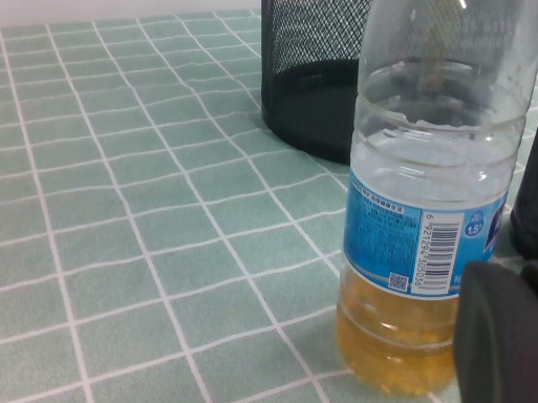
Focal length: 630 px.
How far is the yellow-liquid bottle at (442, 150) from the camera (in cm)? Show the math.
True size ~ 6.0 cm
Edges: (352, 136), (515, 163)
Size in pixels = sqrt((515 - 352)**2 + (163 - 136)**2) = 165 px
Depth = focal length * true size / size in pixels = 630 * 6.0 / 165 = 22.9 cm
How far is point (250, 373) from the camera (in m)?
0.298
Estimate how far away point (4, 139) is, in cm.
47.4
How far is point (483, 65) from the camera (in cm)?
21.6
